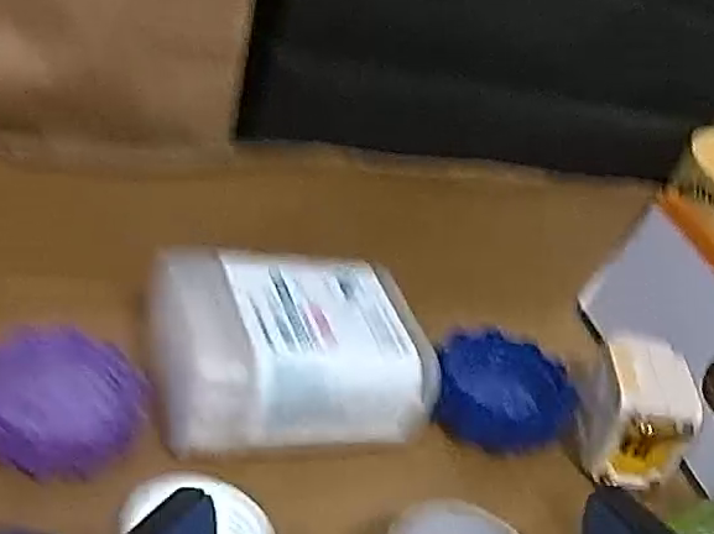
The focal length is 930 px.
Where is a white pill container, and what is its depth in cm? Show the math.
Position in the image: (285, 351)
Opposite edges: (154, 356), (427, 339)
Apparent size = sqrt((427 - 154)^2 + (356 - 339)^2) = 274 px
Actual size: about 8.9 cm
Depth = focal length * actual size / apparent size = 930 * 8.9 / 274 = 30.2 cm
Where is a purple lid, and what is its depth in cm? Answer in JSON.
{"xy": [56, 401], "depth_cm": 26.0}
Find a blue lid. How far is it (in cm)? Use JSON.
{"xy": [507, 388], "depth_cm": 33.0}
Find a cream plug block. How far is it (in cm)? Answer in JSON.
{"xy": [644, 419], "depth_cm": 31.2}
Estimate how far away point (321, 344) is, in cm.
28.5
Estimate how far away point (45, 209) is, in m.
0.300
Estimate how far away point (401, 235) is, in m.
0.357
